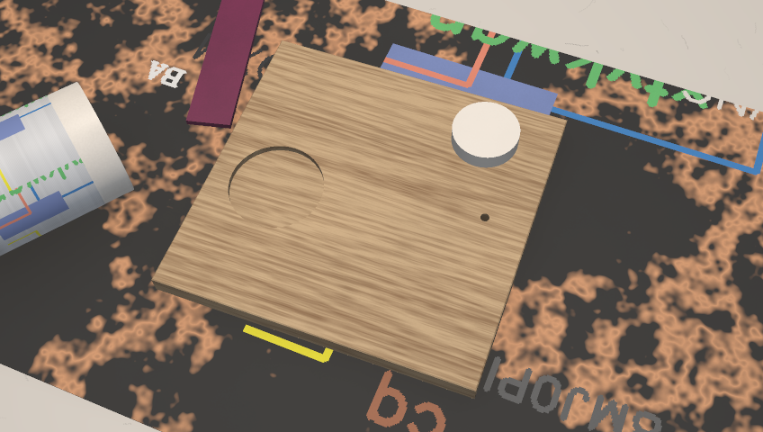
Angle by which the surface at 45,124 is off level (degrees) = 4°
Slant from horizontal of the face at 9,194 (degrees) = 49°
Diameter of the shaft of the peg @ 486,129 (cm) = 3.3 cm
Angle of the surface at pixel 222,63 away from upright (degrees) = 90°
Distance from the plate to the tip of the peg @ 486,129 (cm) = 0.9 cm
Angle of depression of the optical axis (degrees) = 60°
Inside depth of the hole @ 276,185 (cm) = 0.4 cm
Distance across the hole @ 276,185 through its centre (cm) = 4.6 cm
